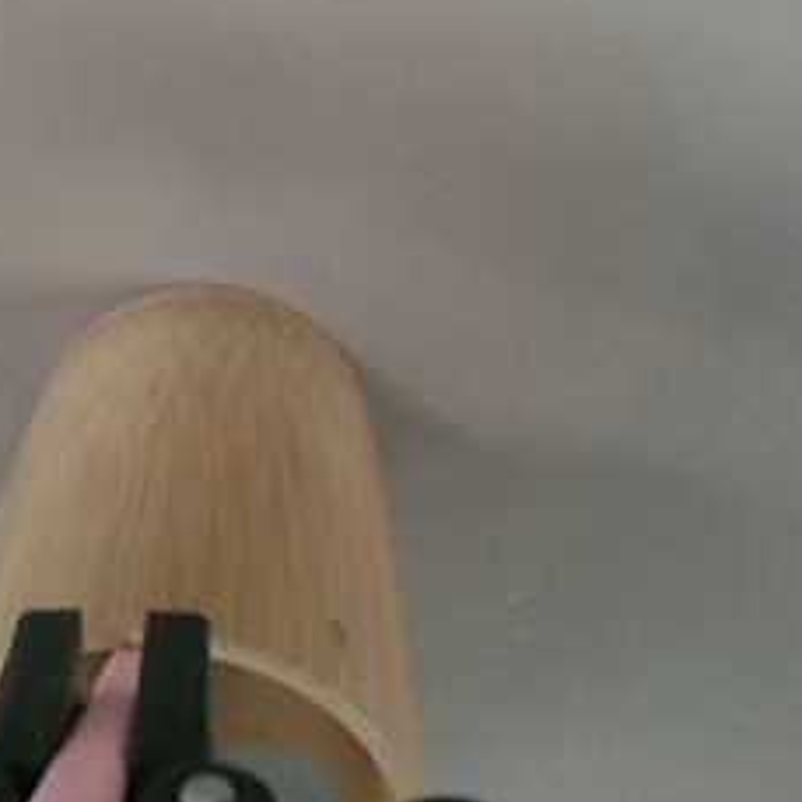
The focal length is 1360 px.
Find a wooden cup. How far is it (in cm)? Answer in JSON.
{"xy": [194, 471], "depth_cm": 23.6}
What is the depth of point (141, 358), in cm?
28.0
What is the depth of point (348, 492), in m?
0.259
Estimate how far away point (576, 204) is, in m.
0.300
